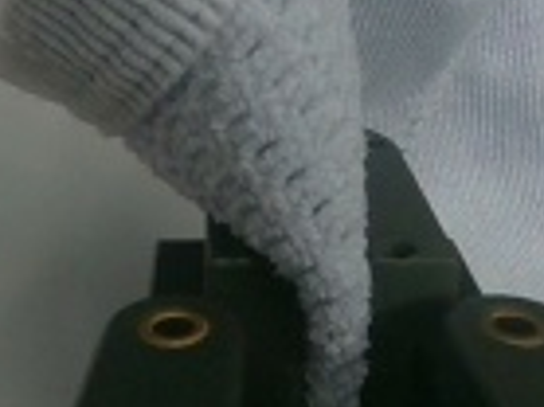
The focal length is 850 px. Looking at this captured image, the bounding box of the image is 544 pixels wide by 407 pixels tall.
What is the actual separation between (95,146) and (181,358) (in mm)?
157

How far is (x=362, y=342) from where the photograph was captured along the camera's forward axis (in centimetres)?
8.6

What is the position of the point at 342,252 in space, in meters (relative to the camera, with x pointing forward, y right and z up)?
(0.085, 0.007, -0.005)

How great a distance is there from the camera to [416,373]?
85 millimetres

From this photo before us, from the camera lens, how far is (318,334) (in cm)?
8.5

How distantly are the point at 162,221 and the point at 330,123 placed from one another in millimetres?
141

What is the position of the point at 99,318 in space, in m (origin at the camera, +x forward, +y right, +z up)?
(0.202, -0.041, -0.027)

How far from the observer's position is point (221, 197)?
8.3 centimetres

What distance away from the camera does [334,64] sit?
8.3 cm

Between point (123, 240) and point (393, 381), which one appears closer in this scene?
point (393, 381)

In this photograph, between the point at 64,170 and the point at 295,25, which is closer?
the point at 295,25

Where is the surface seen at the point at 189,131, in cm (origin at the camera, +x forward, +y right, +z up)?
(7.7, -0.8, 0.7)

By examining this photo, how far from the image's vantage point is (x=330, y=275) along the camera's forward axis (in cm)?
8.4

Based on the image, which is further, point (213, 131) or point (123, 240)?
point (123, 240)

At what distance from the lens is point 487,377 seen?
0.231 ft

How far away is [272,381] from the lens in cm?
8.5

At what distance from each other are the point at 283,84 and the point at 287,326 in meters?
0.03

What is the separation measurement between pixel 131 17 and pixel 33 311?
0.14m

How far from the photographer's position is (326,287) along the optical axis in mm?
84

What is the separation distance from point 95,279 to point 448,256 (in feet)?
0.43

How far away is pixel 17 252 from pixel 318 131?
0.14m
